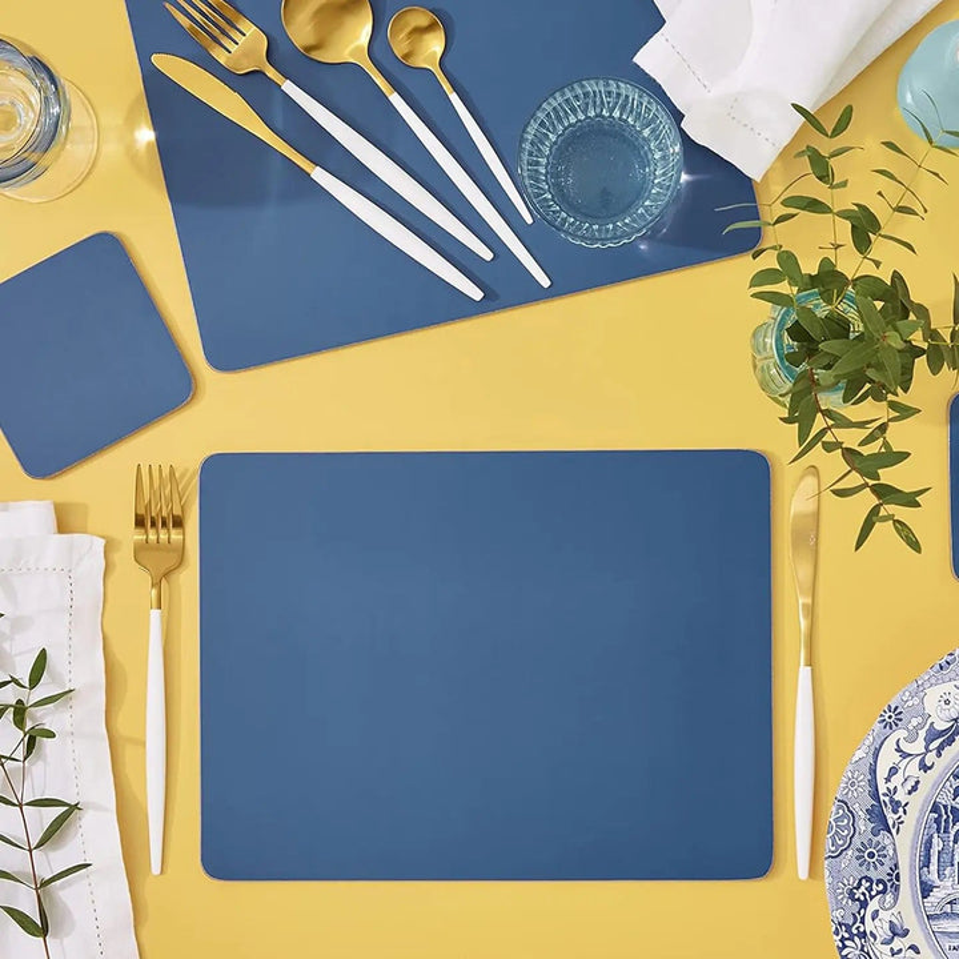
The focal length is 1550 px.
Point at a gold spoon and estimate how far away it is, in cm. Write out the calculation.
Pixel: (426, 55)
Edges: (402, 9), (530, 223)
Size in pixels = √((530 - 402)² + (223 - 9)²) = 249 px
Real size ≈ 13.1 cm
Depth = focal length · real size / size in pixels = 1550 · 13.1 / 249 = 81.5 cm
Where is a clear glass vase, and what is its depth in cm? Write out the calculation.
Pixel: (782, 345)
Edges: (762, 390), (849, 291)
Size in pixels = √((849 - 762)² + (390 - 291)²) = 132 px
Real size ≈ 6.8 cm
Depth = focal length · real size / size in pixels = 1550 · 6.8 / 132 = 79.8 cm
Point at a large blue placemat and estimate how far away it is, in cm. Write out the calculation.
Pixel: (488, 663)
Edges: (204, 663), (767, 663)
Size in pixels = 767 - 204 = 563 px
Real size ≈ 30.1 cm
Depth = focal length · real size / size in pixels = 1550 · 30.1 / 563 = 82.9 cm
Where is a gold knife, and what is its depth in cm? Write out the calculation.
Pixel: (806, 658)
Edges: (802, 878), (810, 466)
Size in pixels = √((810 - 802)² + (878 - 466)²) = 412 px
Real size ≈ 21.8 cm
Depth = focal length · real size / size in pixels = 1550 · 21.8 / 412 = 82.0 cm
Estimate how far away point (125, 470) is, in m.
0.831
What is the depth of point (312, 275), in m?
0.820
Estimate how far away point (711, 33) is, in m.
0.798
